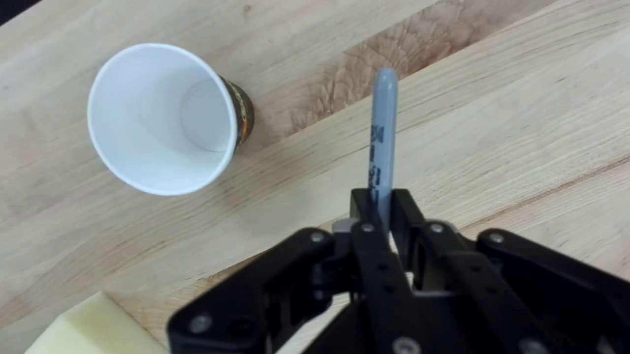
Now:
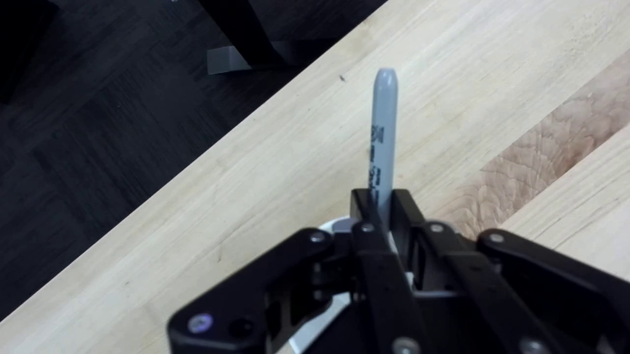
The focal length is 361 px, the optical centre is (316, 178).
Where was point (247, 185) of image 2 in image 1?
[125, 17]
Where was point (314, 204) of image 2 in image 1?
[186, 51]
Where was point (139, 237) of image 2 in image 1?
[17, 46]
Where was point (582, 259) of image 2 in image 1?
[407, 150]
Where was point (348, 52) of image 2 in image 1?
out of view
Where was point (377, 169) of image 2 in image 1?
moved
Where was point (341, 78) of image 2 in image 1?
out of view
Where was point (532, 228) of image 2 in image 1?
hidden
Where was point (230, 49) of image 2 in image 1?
out of view
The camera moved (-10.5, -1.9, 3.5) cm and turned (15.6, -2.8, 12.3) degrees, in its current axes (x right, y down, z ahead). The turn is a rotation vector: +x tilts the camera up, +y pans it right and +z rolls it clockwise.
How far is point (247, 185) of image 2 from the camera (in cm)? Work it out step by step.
Match in image 1: (125, 17)
Lens distortion: small
With the camera's turn undone = (125, 17) rotated by (-15.6, 2.8, -12.3) degrees = (141, 164)
Parallax in x = 141 - 247 = -106 px
Pixels from centre = 141 - 316 = -175 px
Depth = (focal length * move right - pixels from centre * move ahead) / parallax = (361 * (-10.5) - (-175) * 3.5) / (-106) = (-3790.5 - (-612.5)) / (-106) = -3178 / (-106) = 30.0 cm
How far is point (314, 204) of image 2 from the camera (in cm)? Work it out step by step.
Match in image 1: (186, 51)
Lens distortion: small
With the camera's turn undone = (186, 51) rotated by (-15.6, 2.8, -12.3) degrees = (199, 181)
Parallax in x = 199 - 314 = -115 px
Pixels from centre = 199 - 316 = -117 px
Depth = (focal length * move right - pixels from centre * move ahead) / parallax = (361 * (-10.5) - (-117) * 3.5) / (-115) = (-3790.5 - (-409.5)) / (-115) = -3381 / (-115) = 29.4 cm
